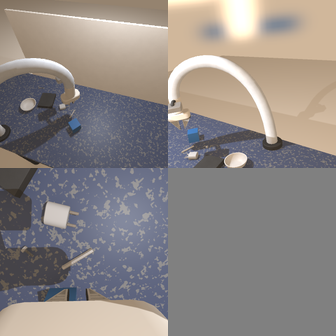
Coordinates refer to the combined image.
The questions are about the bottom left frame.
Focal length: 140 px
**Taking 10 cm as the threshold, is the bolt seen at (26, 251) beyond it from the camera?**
yes

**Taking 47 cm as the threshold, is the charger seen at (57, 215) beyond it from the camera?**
no

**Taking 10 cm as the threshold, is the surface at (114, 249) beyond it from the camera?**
yes

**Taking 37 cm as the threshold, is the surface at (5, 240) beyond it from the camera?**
no

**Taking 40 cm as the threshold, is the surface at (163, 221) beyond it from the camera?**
no

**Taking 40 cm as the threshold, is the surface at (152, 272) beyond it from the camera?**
no

